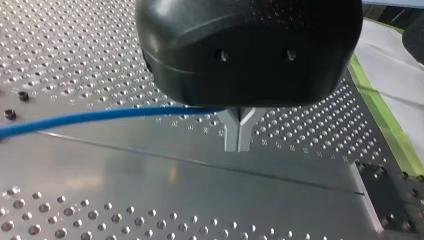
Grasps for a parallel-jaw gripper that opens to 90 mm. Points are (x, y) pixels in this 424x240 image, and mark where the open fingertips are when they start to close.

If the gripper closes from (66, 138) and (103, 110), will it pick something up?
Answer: Yes

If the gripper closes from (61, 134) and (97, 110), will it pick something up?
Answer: Yes

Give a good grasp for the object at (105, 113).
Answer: [[83, 141], [111, 104]]

